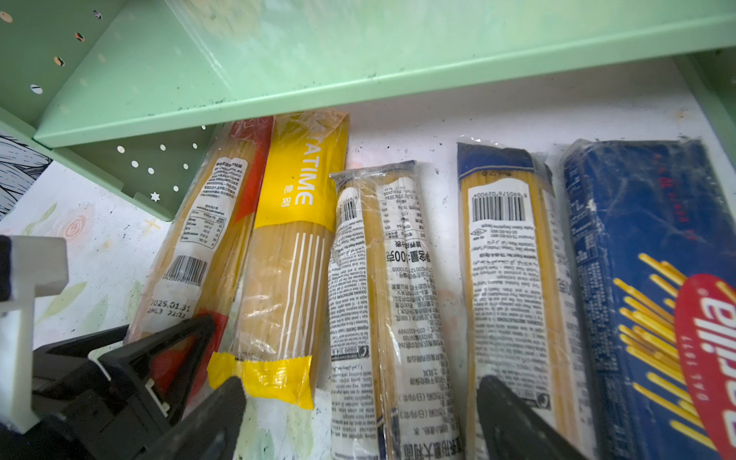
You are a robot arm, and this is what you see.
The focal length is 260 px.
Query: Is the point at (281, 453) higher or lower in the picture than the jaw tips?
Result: lower
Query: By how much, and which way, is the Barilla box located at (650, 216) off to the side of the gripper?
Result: right by 0.164 metres
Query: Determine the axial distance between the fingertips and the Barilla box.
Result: 0.073 metres
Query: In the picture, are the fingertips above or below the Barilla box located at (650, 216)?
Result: below
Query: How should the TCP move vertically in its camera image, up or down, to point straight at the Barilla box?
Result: up
